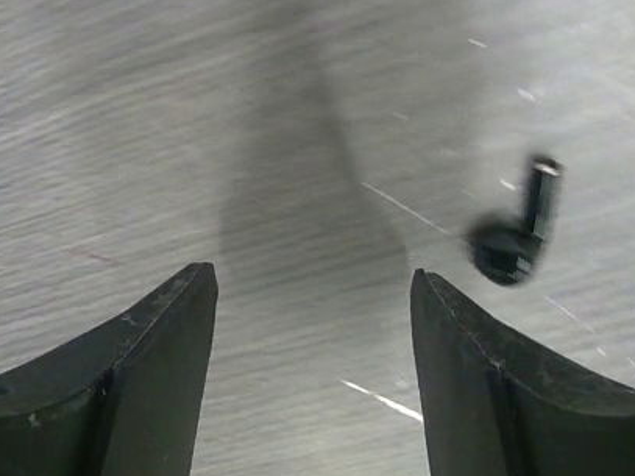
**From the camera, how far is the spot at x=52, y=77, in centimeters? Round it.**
14cm

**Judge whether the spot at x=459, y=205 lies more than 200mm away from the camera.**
No

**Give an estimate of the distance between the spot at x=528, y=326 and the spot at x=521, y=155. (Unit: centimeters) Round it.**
5cm

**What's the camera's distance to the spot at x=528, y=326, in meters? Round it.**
0.17m

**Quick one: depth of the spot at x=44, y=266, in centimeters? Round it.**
17cm

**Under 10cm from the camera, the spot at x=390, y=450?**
No

